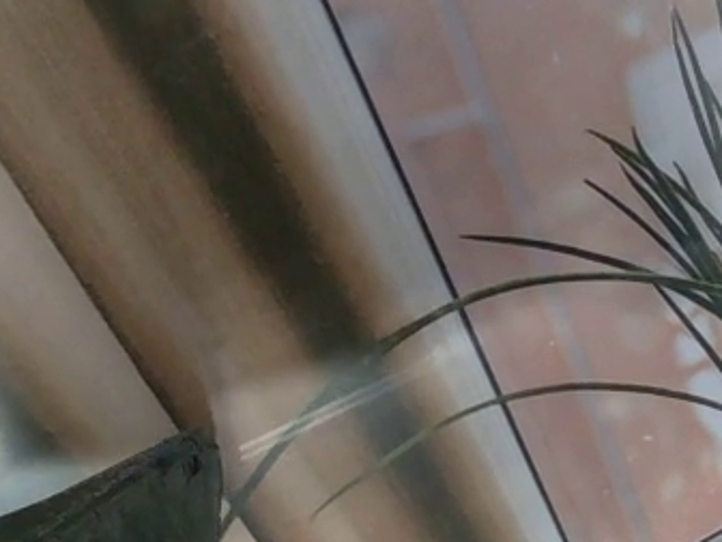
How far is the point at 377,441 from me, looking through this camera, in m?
0.167 m, roughly.
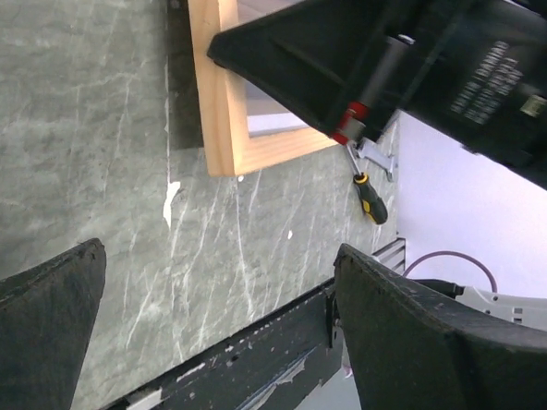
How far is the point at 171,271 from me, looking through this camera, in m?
0.273 m, roughly.
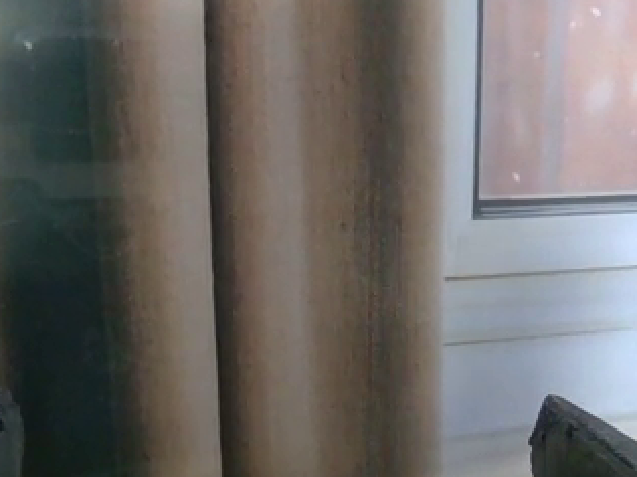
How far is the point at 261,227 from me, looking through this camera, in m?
0.157 m, roughly.
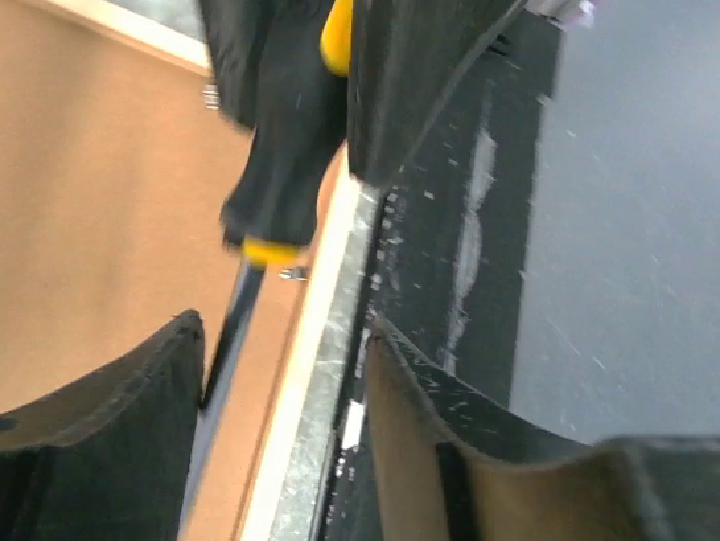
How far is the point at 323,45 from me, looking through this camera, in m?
0.095 m, roughly.
